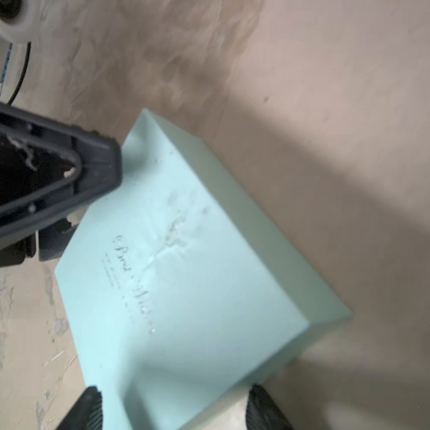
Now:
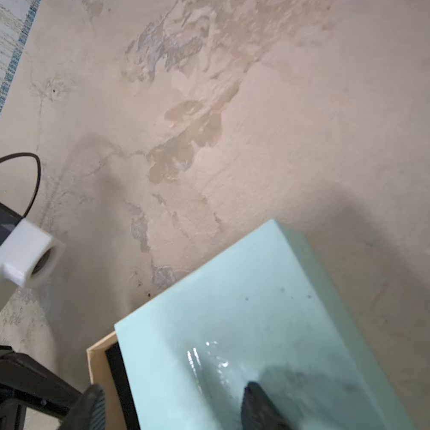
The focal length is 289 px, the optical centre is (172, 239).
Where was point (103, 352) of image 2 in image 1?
moved
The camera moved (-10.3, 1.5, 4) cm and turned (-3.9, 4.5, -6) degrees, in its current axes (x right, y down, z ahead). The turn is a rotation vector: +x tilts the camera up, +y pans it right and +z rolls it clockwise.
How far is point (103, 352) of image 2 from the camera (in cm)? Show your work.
In image 1: it moved, so can't triangulate
Estimated depth ≈ 17.3 cm
